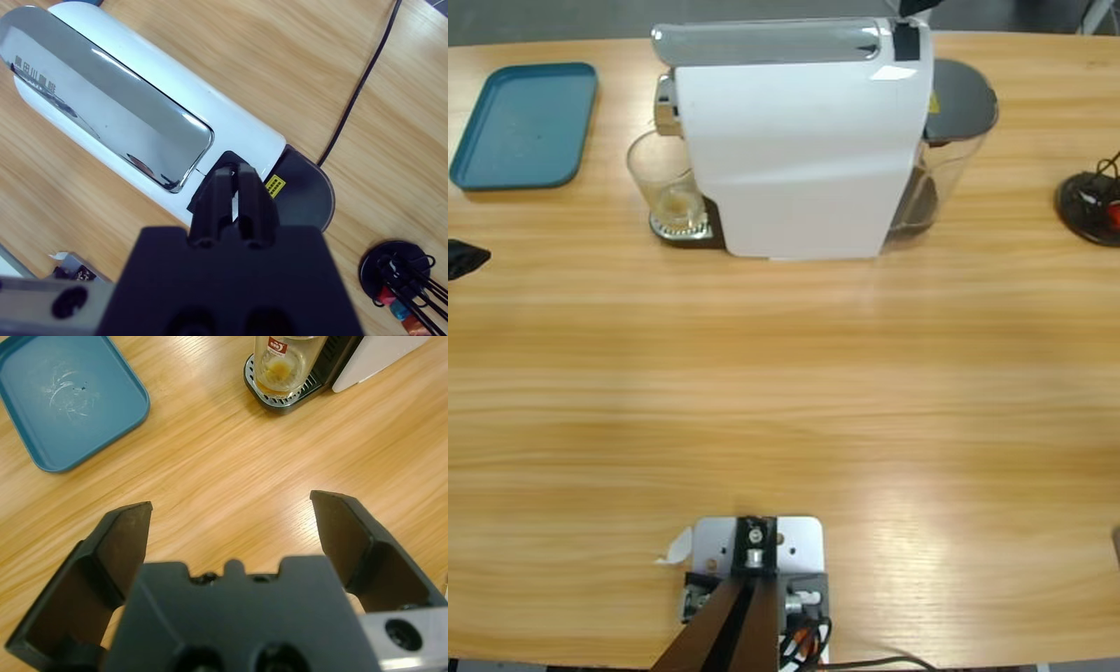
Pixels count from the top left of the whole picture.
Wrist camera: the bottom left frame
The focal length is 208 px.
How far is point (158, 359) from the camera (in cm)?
28.4
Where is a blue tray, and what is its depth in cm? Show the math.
Position in the image: (63, 396)
Edges: (11, 420), (121, 354)
Size in the image = √((121 − 11)² + (420 − 354)²) = 128 px
True size ≈ 17.4 cm
Distance = focal length × true size ÷ size in the image = 208 × 17.4 ÷ 128 = 28.3 cm
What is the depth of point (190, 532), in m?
0.26
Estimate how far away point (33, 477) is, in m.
0.27
